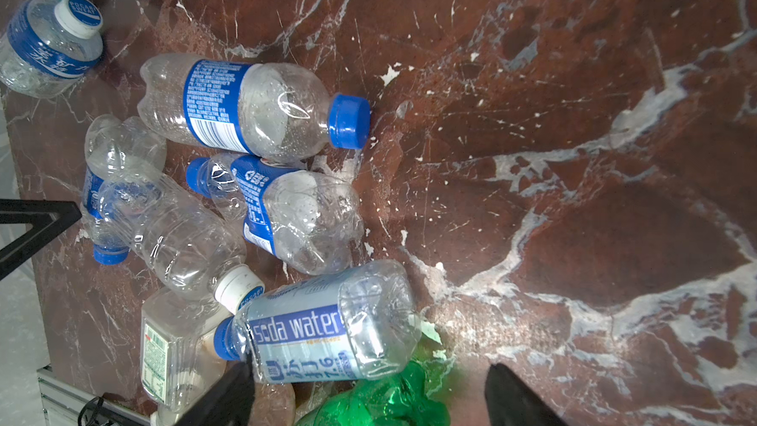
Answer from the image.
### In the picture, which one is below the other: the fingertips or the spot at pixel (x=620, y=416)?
The spot at pixel (x=620, y=416) appears below the fingertips in the picture.

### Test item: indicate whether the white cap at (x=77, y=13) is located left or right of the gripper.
From what I can see, left.

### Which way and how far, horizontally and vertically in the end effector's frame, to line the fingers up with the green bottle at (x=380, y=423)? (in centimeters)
The sideways and vertical offset from the gripper's axis to the green bottle at (x=380, y=423) is 1.0 centimeters right and 8.0 centimeters down.

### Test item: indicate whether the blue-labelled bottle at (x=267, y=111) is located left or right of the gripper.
From what I can see, left.

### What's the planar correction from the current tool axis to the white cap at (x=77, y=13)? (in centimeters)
In the gripper's own frame, pointing the fingers straight at the white cap at (x=77, y=13) calls for a shift of 27.7 centimeters left and 12.4 centimeters up.

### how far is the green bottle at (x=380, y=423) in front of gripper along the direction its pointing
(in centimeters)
Around 3.0 centimeters forward.

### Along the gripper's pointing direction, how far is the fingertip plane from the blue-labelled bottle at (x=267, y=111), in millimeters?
The blue-labelled bottle at (x=267, y=111) is 115 millimeters ahead.

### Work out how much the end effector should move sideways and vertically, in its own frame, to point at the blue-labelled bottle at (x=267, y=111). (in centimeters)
It's 5.5 centimeters left and 6.1 centimeters up in the gripper's frame.

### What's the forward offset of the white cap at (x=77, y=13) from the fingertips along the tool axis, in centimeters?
27.3 centimeters in the pointing direction.

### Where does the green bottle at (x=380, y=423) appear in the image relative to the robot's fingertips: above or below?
In the image, the green bottle at (x=380, y=423) is below the robot's fingertips.

